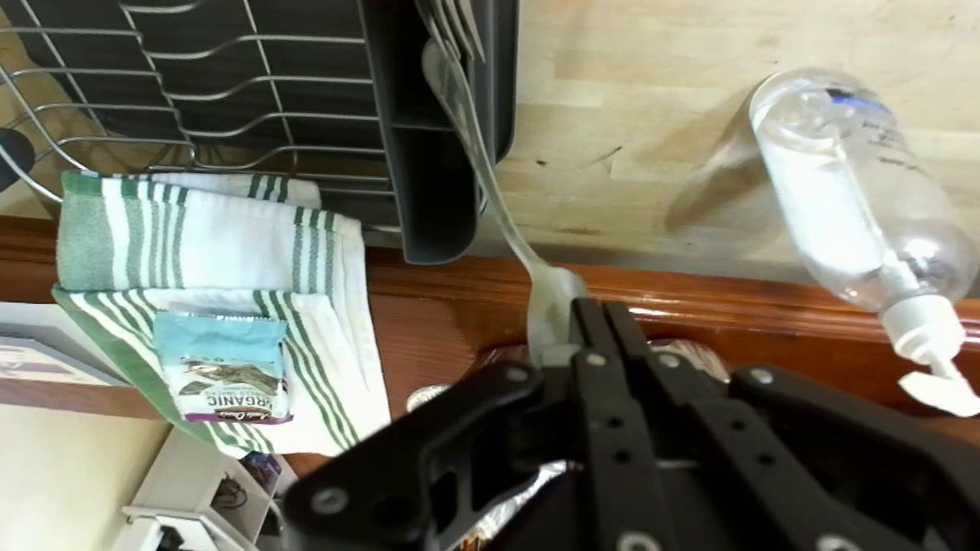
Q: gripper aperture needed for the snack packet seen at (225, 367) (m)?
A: 0.092 m
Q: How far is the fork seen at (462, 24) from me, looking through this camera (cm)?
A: 26.9 cm
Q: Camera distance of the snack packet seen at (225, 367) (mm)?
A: 427 mm
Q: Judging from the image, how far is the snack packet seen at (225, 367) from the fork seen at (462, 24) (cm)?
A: 31.1 cm
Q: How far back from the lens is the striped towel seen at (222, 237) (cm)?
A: 41.7 cm
